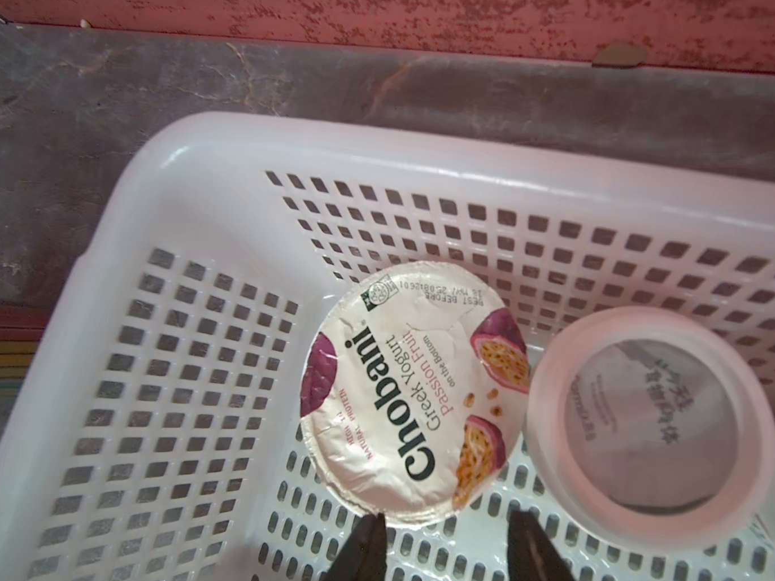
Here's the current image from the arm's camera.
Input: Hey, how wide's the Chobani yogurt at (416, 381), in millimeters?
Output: Close to 92 millimeters.
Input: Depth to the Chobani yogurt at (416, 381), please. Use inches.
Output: It's about 6.1 inches away.
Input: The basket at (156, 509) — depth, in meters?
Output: It's roughly 0.171 meters from the lens.
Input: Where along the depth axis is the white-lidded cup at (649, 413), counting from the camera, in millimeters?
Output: Roughly 123 millimeters.
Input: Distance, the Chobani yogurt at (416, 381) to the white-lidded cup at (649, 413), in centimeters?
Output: They're about 8.4 centimeters apart.
